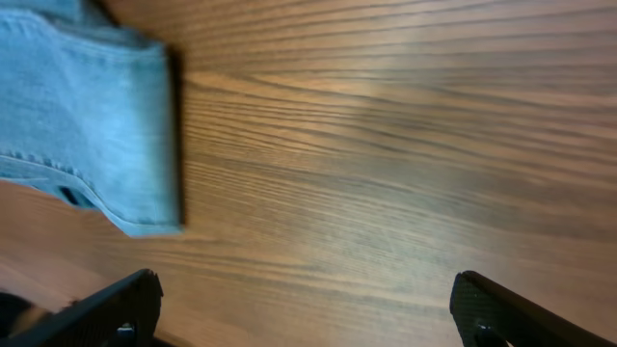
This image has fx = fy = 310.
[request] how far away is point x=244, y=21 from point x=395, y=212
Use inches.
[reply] about 7.1 inches
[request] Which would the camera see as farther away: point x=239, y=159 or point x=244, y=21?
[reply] point x=239, y=159
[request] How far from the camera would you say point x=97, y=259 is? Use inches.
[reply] about 17.0 inches
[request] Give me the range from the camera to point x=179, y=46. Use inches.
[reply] about 10.2 inches
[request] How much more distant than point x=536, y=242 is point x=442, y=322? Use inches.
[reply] about 1.9 inches
